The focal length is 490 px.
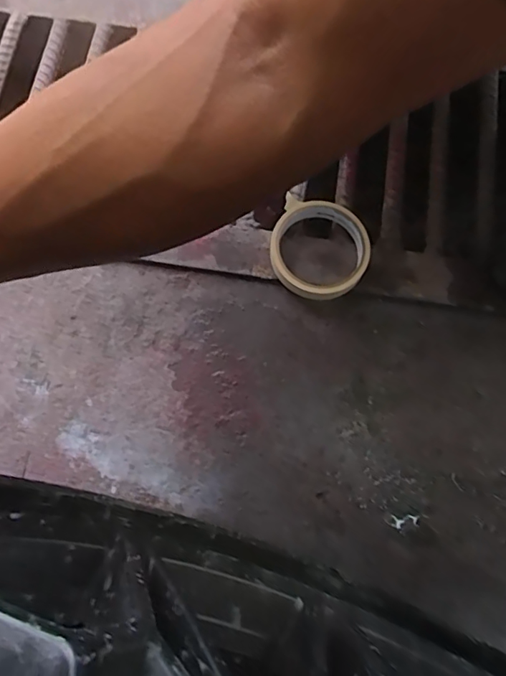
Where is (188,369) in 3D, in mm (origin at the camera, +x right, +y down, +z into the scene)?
(-59, 28, 445)

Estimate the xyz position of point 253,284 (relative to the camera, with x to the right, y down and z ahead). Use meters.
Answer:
(0.000, -0.050, 0.458)

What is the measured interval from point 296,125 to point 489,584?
1.365ft

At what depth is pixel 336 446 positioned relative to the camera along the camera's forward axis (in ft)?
1.411

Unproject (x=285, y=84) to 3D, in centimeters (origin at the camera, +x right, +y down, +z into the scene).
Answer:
(1.1, -8.8, 16.9)

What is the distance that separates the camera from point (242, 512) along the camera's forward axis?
1.367 ft

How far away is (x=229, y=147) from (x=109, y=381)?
31.7 cm

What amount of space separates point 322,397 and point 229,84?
315mm

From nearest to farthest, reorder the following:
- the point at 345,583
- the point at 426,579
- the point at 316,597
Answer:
the point at 316,597, the point at 345,583, the point at 426,579

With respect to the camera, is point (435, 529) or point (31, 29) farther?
point (31, 29)

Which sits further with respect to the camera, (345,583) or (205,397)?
(205,397)

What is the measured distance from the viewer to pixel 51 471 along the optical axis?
0.433 metres

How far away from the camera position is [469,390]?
1.423ft

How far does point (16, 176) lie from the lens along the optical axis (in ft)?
0.629

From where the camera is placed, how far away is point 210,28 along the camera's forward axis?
0.176 metres

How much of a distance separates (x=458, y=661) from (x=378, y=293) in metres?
0.288

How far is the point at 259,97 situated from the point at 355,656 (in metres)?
0.293

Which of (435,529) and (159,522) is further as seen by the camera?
(435,529)

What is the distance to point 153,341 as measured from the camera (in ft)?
1.488

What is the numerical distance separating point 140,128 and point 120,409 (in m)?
0.308

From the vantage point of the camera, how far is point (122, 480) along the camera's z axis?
0.430m

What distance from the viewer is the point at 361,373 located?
0.444m

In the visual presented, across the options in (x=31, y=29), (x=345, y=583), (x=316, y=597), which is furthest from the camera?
(x=31, y=29)
